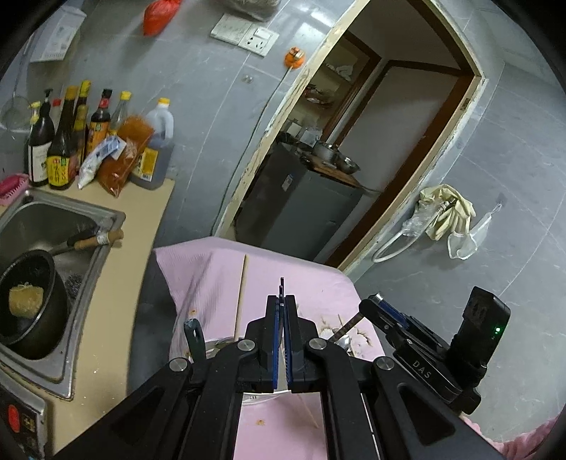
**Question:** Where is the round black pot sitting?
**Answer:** The black pot is in the metal sink on the left.

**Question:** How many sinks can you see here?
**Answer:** One

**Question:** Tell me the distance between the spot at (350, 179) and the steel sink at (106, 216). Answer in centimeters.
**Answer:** 133.3

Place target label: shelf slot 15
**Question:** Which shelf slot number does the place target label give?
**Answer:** The label gives shelf slot 15.

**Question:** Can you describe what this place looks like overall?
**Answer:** It looks like a kitchen with grey tiled walls, a metal sink and a counter with bottles along the left side. A table with a pink covering stands in the middle, below a wood-framed opening or mirror showing more kitchen items. Black gripper parts reach in from the bottom of the picture.

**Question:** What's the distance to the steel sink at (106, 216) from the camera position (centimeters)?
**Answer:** 37.8

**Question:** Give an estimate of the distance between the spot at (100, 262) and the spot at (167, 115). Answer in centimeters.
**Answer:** 39.3

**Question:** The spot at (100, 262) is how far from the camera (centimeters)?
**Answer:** 30.3

